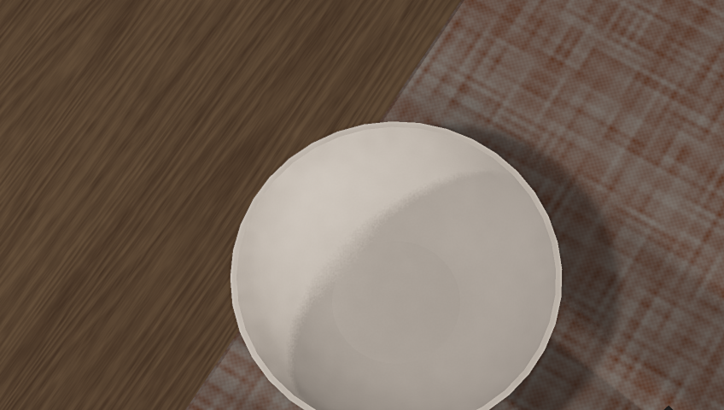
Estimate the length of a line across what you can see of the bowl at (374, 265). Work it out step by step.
Physical span ≈ 16.1 cm
Endpoints: (231, 265), (561, 265)
Span in pixels = 561 - 231 = 330 px
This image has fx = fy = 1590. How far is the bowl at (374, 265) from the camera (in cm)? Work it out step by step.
Distance = focal length × physical span / span in pixels = 1590 × 16.1 / 330 = 77.6 cm
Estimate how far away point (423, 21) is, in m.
1.668
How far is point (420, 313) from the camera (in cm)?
81.9
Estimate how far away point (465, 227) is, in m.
0.827
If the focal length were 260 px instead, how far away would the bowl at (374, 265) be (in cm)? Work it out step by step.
Distance = focal length × physical span / span in pixels = 260 × 16.1 / 330 = 12.7 cm
